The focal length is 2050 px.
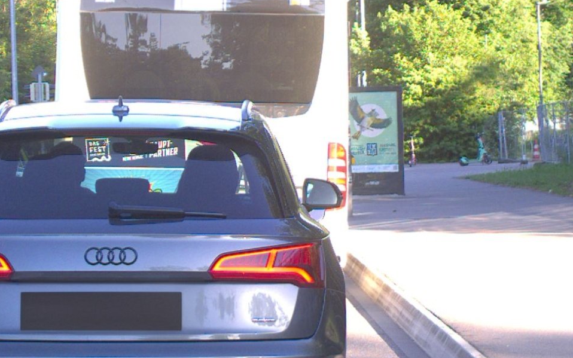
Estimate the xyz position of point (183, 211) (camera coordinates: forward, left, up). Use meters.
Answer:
(7.79, 0.39, -0.12)

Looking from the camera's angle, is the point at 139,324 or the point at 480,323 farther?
the point at 480,323

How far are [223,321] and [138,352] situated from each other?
1.11 ft

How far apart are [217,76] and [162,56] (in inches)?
19.2

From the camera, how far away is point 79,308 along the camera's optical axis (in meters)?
7.67

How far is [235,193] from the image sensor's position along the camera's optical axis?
7.93 m

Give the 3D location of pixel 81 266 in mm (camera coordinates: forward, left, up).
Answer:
(7657, 769, -327)

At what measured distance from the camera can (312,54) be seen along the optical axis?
17.2m

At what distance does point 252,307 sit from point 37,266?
82cm

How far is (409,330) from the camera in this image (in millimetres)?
15779

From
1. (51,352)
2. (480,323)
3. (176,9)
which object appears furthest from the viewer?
(176,9)

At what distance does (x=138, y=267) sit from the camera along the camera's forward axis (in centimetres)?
767

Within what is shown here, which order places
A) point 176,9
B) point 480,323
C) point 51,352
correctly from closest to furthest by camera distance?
1. point 51,352
2. point 480,323
3. point 176,9

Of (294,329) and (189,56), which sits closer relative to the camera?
(294,329)

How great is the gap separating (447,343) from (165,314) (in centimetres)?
657

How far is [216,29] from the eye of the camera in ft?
56.4

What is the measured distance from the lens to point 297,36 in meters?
17.2

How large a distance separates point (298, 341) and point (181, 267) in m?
0.52

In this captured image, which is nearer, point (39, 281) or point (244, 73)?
point (39, 281)

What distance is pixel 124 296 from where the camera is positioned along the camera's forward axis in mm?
7694

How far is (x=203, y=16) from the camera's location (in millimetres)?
17176

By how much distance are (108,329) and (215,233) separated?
54 centimetres

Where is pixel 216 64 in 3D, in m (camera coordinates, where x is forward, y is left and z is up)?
(17.17, 0.58, 0.96)
